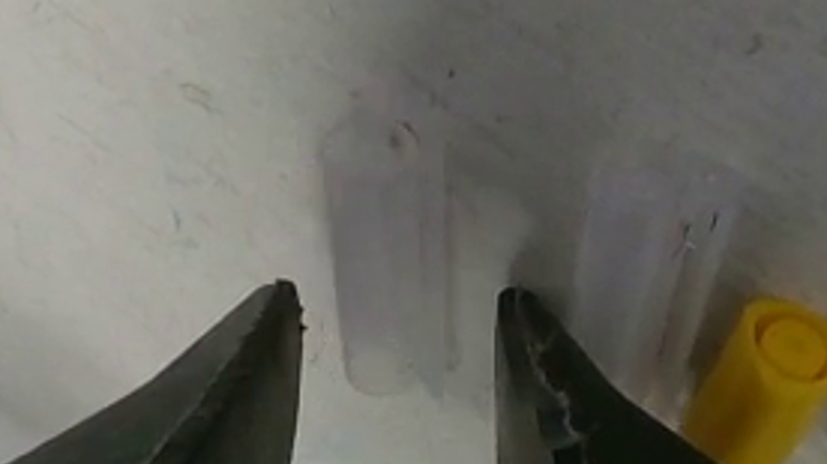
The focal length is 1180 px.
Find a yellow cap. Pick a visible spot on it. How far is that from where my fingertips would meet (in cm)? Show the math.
Where the fingertips would meet: pixel (394, 316), depth ≈ 14.9 cm
Yellow cap: pixel (765, 381), depth ≈ 12.3 cm
Forward = object depth − fingertip depth = 12.3 − 14.9 = -2.6 cm
Right of the fingertips ≈ 4.0 cm
Down from the fingertips ≈ 0.4 cm
Total distance = √(forward² + right² + down²) = √((-2.6)² + 4.0² + 0.4²) = 4.8 cm
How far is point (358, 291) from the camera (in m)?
0.165
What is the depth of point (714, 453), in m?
0.136
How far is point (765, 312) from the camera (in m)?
0.125
